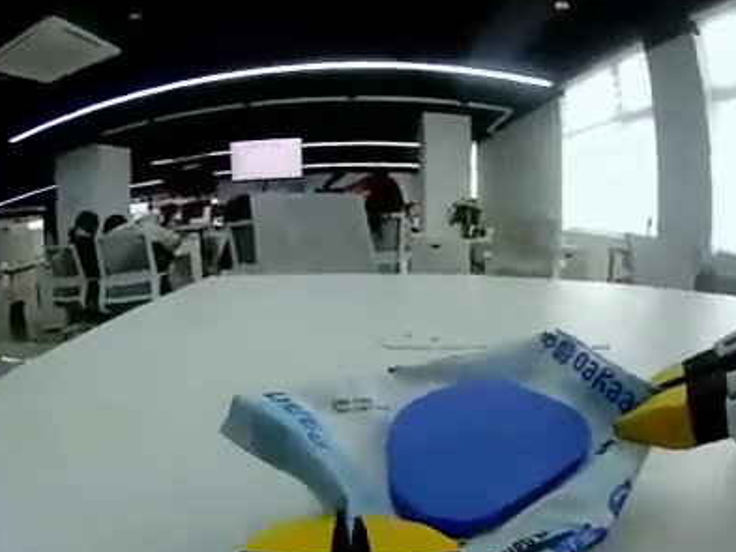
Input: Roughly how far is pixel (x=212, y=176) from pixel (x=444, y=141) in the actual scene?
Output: About 3.63 meters
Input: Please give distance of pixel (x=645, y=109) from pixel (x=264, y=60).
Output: About 3.71 meters
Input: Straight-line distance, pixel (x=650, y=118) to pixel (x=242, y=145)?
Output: About 3.51 meters
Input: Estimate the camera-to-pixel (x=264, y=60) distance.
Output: About 3.71 meters
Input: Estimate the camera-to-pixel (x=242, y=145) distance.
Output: About 3.14 meters
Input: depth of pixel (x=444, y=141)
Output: About 5.71 meters
